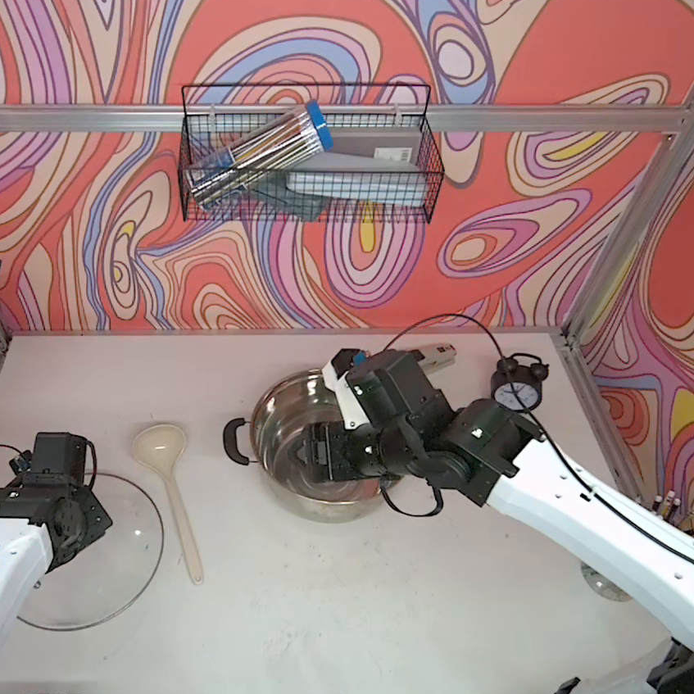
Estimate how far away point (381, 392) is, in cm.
56.1
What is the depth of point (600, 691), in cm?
59.1
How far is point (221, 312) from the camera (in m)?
1.238
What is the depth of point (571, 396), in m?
1.134
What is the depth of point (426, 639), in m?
0.859
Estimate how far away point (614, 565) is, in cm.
45.6
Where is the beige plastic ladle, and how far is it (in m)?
(191, 551), 0.922 m
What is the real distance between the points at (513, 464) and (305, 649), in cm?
48.5
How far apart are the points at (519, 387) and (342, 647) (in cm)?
54.9
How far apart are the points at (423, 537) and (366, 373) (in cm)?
48.6
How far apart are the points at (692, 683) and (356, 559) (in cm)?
51.4
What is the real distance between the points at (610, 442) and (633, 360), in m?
0.152
